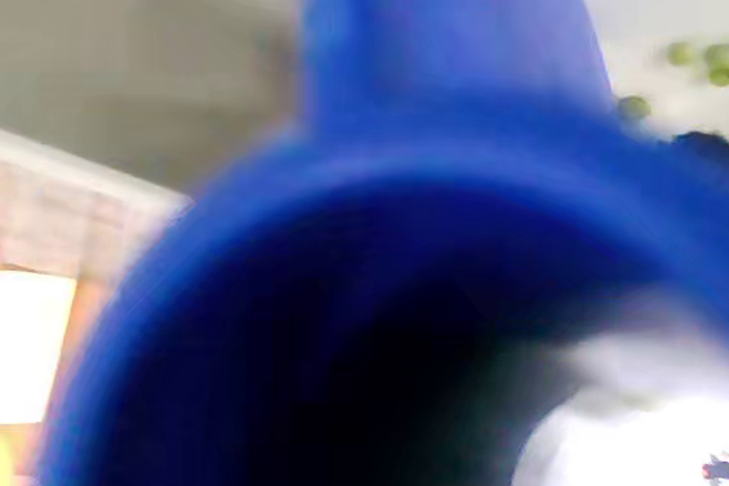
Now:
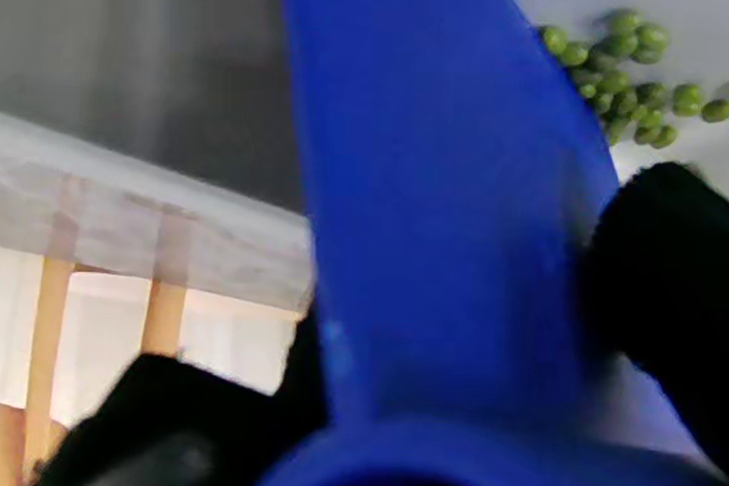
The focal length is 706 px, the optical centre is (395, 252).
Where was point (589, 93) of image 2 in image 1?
hidden
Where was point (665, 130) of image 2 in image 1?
hidden
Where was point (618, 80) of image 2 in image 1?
hidden
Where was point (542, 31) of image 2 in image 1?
hidden
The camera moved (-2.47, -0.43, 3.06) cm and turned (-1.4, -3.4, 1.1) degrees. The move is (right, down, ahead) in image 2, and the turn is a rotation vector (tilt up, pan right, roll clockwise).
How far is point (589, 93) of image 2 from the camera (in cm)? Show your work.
In image 1: hidden, so can't triangulate
Depth by eye ≈ 14.0 cm
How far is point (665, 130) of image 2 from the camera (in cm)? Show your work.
In image 1: hidden, so can't triangulate
Depth by eye ≈ 15.6 cm
